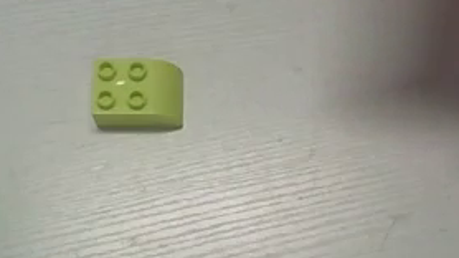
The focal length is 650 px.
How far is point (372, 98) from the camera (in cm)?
37.1
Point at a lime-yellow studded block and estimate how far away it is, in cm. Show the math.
Location: (136, 95)
Edge pixels: (91, 94), (182, 94)
Size in the image = 182 - 91 = 91 px
Real size ≈ 4.9 cm
Depth = focal length × real size / size in the image = 650 × 4.9 / 91 = 35.0 cm
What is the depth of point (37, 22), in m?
0.37
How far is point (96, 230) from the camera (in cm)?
34.6
